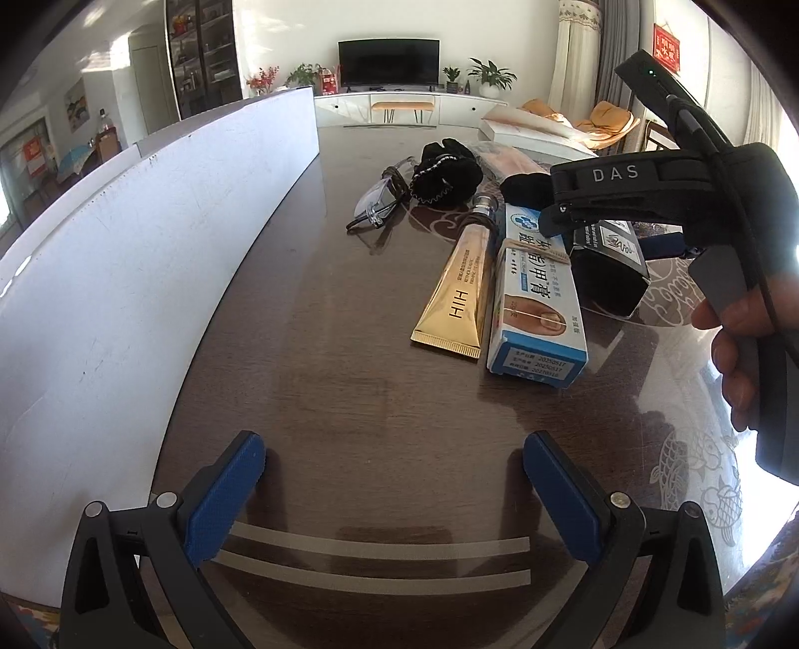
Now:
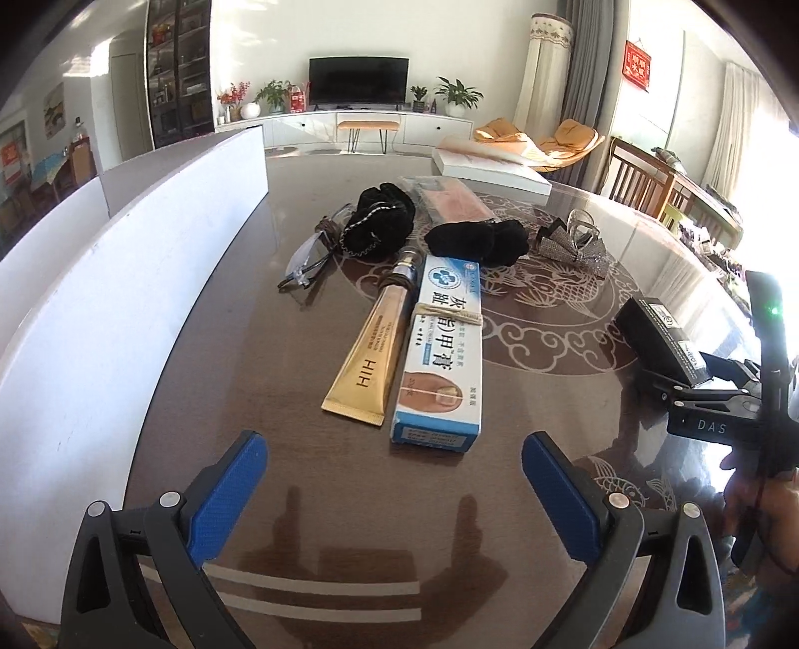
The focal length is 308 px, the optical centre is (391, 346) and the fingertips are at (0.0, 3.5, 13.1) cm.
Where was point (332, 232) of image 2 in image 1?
[399, 180]
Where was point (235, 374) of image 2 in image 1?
[306, 308]
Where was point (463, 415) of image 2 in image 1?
[570, 341]
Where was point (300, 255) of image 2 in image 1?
[368, 200]
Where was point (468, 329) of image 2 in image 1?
[558, 266]
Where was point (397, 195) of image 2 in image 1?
[461, 150]
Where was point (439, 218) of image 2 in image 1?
[502, 175]
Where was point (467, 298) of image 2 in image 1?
[550, 241]
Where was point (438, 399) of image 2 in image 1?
[543, 323]
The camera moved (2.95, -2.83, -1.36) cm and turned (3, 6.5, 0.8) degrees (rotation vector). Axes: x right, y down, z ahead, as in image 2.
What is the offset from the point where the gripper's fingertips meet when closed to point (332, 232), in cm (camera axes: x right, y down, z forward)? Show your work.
In image 1: (399, 180)
Lens distortion: too large to triangulate
Depth by eye ≈ 24.7 cm
Right of the camera ≈ -5.0 cm
Down from the camera ≈ -9.7 cm
Offset = (right, down, depth) − fingertips = (-5.0, -9.7, 24.7) − (0.0, 3.5, 13.1) = (-5.0, -13.2, 11.6) cm
Between the fingers? no
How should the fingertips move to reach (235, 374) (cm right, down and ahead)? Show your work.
In image 1: (306, 308)
Lens distortion: too large to triangulate
Depth by eye ≈ 17.1 cm
Right of the camera ≈ -9.5 cm
Down from the camera ≈ 1.7 cm
Offset = (right, down, depth) − fingertips = (-9.5, 1.7, 17.1) − (0.0, 3.5, 13.1) = (-9.5, -1.8, 4.0) cm
Between the fingers? no
